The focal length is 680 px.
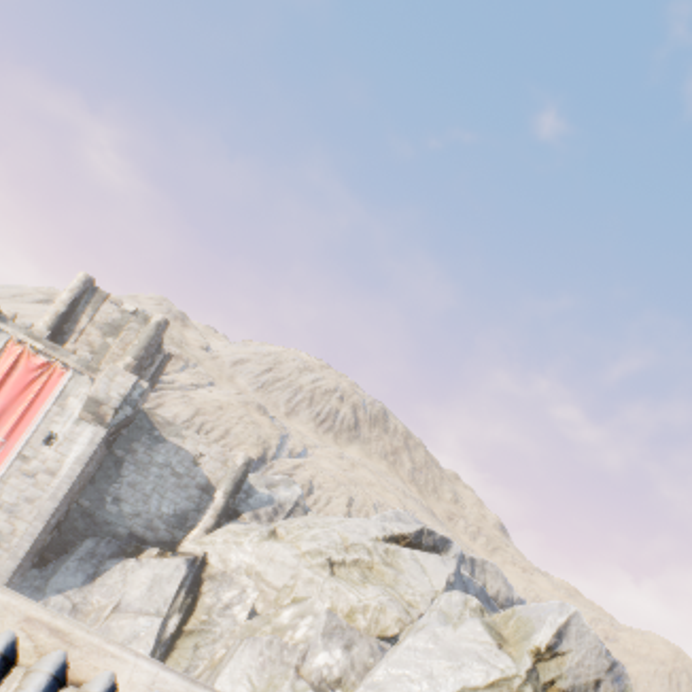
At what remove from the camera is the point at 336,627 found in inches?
1032

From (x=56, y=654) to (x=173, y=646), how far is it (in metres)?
30.4

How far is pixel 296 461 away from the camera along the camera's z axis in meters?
75.0

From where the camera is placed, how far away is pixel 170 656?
29.0m

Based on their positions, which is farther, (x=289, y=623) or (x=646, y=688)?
(x=646, y=688)

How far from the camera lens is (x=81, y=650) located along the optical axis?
8.15 ft

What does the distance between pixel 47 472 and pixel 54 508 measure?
173cm

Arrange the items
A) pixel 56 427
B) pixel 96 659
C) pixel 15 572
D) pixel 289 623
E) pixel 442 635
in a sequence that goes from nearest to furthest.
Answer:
pixel 96 659 → pixel 442 635 → pixel 289 623 → pixel 15 572 → pixel 56 427

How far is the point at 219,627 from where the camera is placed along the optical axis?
29912 millimetres

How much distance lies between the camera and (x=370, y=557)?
107ft

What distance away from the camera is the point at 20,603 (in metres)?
2.51

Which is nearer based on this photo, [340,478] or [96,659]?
[96,659]

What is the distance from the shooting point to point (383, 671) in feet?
74.2

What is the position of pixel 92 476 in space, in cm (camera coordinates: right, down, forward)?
(-1288, 696, 3513)

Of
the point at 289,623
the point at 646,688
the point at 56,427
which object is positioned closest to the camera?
the point at 289,623

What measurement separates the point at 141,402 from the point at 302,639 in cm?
1487

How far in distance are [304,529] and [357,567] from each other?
3.64 meters

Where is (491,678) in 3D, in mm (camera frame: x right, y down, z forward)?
(4969, 11418, 21579)

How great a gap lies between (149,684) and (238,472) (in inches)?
1363

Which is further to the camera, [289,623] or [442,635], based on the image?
[289,623]

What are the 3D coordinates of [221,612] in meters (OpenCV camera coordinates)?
(-5.72, 12.54, 30.60)

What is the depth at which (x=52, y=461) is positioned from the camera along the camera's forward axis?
32.2 meters

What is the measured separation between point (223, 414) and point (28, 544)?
157ft
